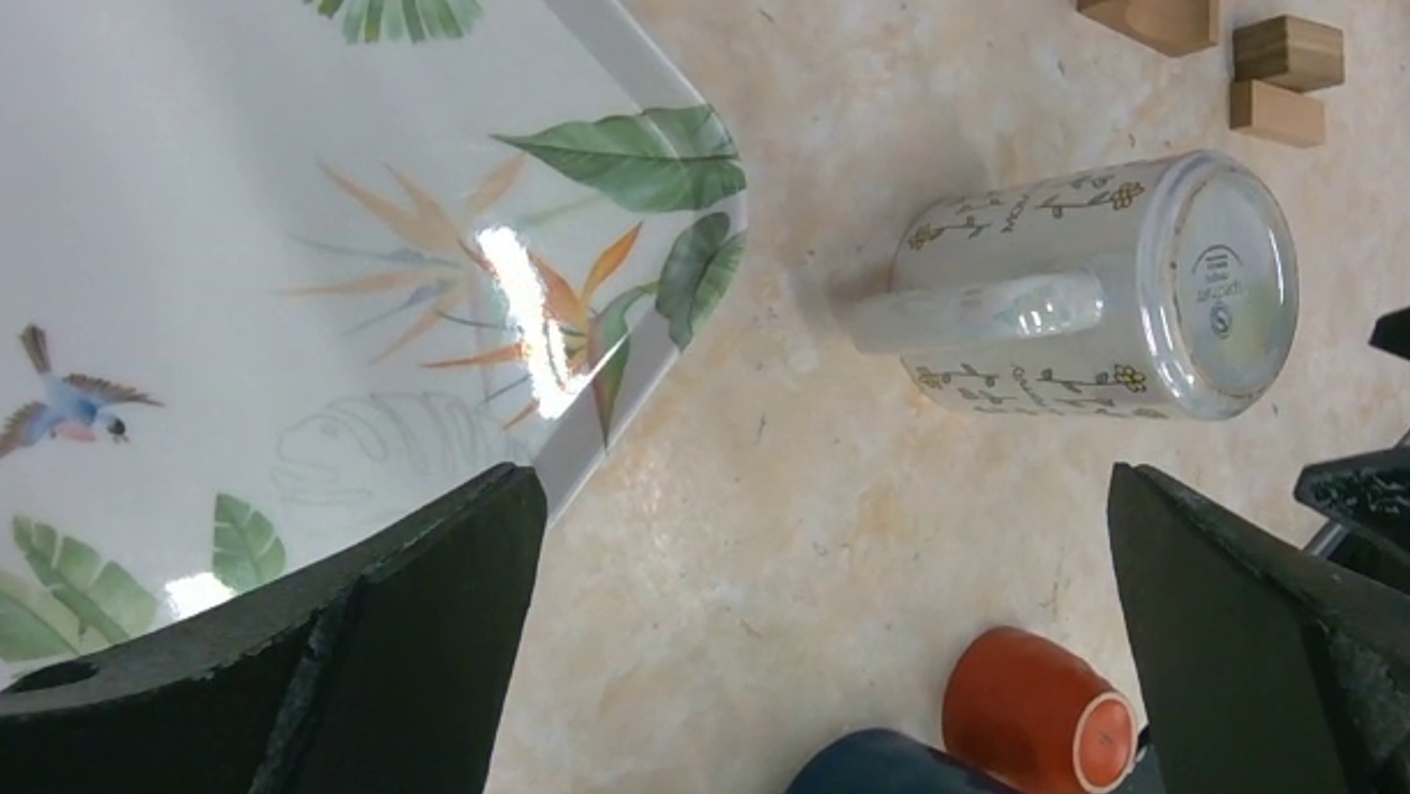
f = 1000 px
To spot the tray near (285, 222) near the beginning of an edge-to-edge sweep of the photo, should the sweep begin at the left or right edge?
Left.

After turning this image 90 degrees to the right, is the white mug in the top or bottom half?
Bottom.

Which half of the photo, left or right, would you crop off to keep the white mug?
Left.

